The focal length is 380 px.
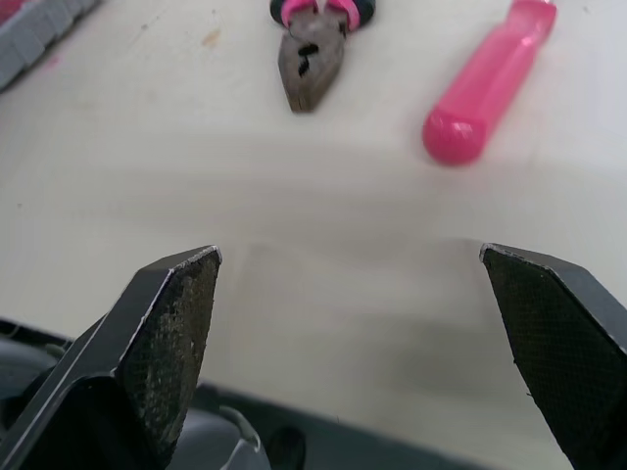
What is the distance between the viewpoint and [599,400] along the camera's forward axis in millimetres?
60

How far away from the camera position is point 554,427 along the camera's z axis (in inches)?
2.73

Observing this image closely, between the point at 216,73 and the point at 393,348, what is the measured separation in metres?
0.137

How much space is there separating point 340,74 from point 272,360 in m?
0.115

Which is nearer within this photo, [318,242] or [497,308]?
[497,308]

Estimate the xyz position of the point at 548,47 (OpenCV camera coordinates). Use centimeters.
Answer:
(8.7, -6.9, 14.0)

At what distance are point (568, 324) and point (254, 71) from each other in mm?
147

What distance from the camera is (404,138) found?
131 millimetres

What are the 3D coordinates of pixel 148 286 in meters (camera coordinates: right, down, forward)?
(-0.030, 0.009, 0.068)

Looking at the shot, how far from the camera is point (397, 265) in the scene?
107 mm

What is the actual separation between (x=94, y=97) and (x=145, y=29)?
53mm

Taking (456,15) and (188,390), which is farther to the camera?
(456,15)

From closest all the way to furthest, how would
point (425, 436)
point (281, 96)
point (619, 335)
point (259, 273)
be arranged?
point (619, 335) < point (425, 436) < point (259, 273) < point (281, 96)

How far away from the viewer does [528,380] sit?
0.251ft

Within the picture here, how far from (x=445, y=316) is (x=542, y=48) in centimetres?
11.2

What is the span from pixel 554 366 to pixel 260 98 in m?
0.133

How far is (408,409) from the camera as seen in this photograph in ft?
0.275

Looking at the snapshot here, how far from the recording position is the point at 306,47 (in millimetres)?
153

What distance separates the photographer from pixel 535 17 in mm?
135

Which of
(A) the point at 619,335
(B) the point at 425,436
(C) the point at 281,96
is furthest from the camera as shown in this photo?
(C) the point at 281,96

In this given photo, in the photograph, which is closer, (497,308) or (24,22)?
(497,308)

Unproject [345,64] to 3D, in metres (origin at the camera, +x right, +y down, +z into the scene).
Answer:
(0.013, -0.071, 0.158)

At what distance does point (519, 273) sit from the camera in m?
0.082
